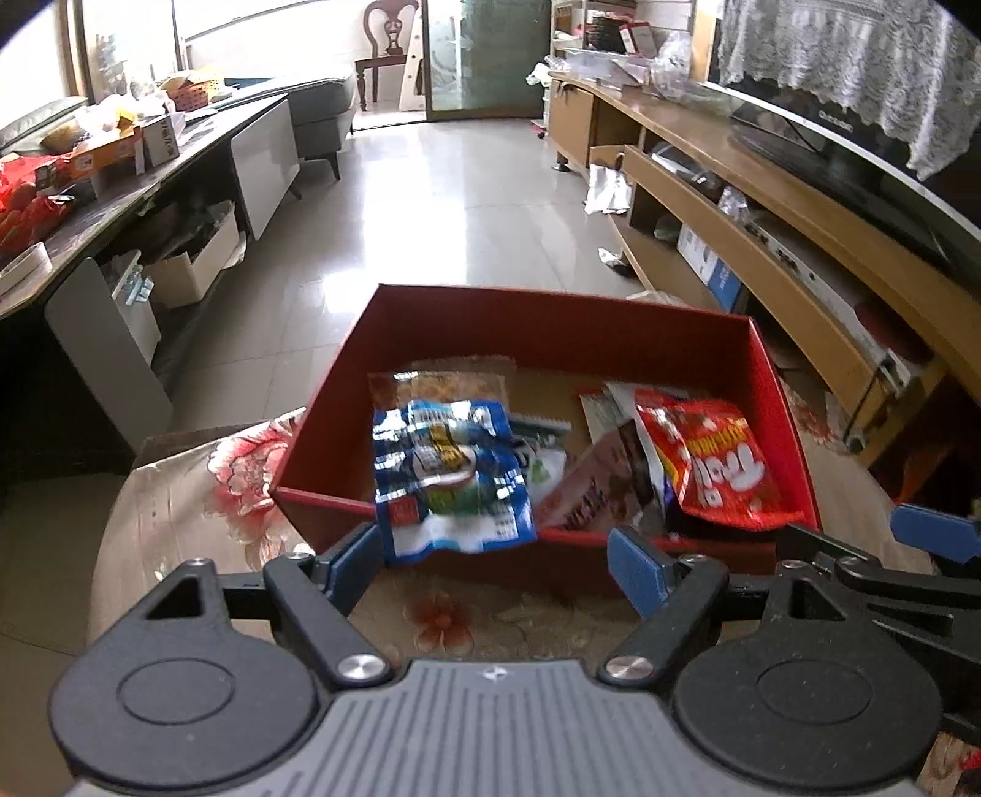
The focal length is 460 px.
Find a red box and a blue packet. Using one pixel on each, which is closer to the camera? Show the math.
Red box: pixel (590, 338), depth ≈ 31.3 cm
Blue packet: pixel (447, 471), depth ≈ 19.9 cm
Depths: 19.9 < 31.3
Answer: blue packet
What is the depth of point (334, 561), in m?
0.101
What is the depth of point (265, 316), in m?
0.857
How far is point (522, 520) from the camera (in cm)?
18.9
